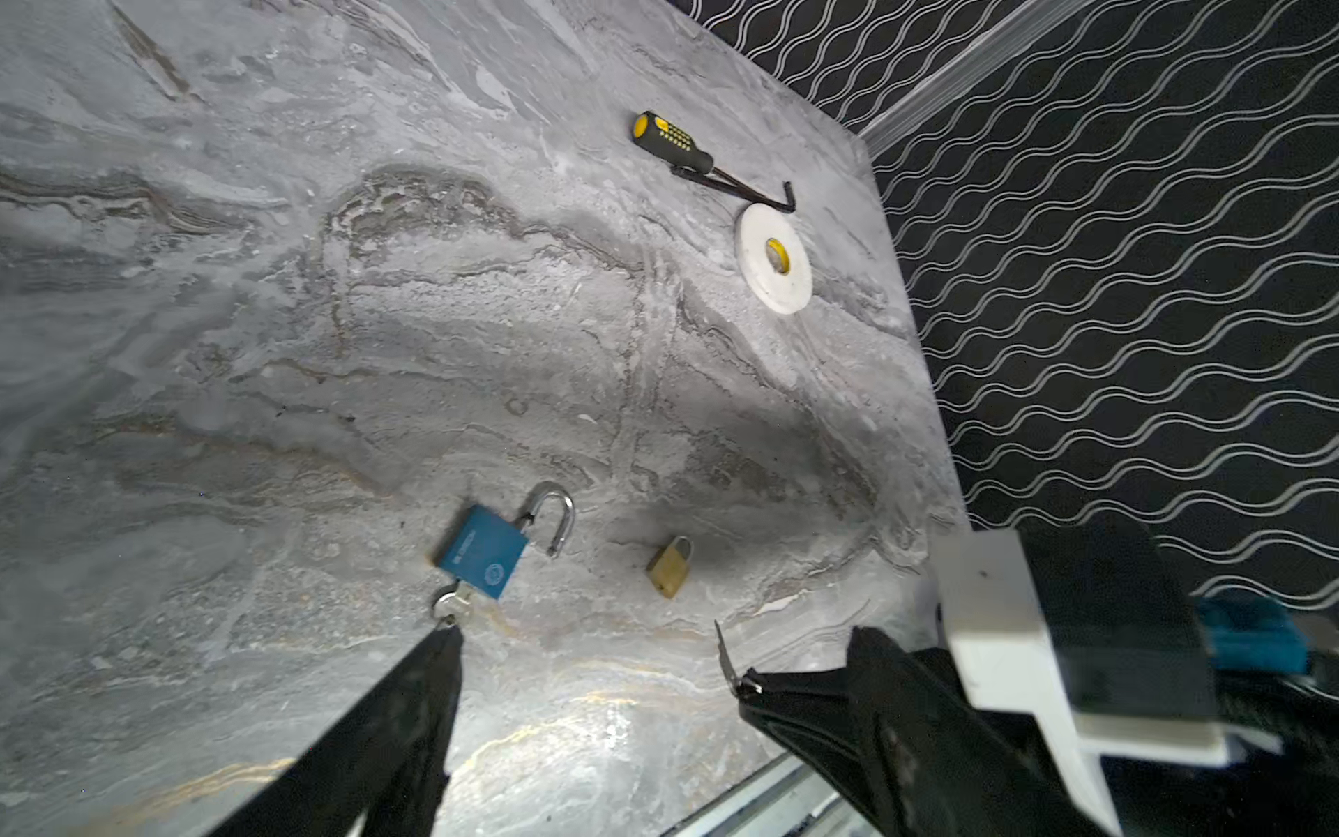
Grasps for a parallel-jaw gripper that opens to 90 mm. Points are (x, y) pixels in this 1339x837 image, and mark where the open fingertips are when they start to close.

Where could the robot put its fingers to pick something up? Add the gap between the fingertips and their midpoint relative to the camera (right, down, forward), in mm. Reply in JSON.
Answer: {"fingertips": [[649, 541], [686, 593]], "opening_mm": 46, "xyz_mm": [7, 117, 332]}

